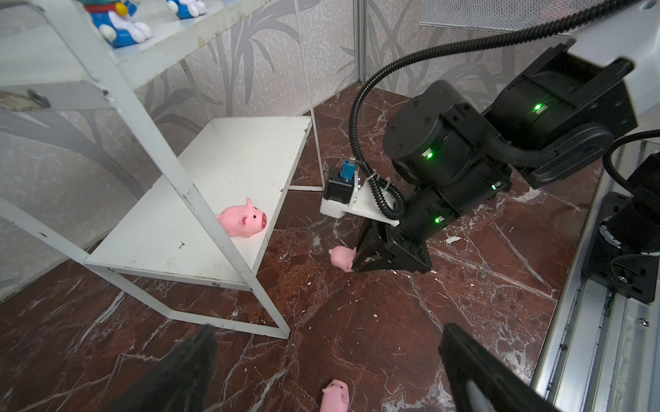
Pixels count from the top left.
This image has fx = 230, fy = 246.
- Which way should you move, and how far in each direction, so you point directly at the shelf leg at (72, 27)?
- left: 90 mm; up: 103 mm
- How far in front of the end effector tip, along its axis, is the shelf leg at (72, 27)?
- 39 mm
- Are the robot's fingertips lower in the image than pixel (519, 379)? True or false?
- false
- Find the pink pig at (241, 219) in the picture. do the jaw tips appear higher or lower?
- lower
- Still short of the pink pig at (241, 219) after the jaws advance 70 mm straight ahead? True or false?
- true
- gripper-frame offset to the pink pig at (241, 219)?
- left: 86 mm; down: 30 mm; forward: 144 mm
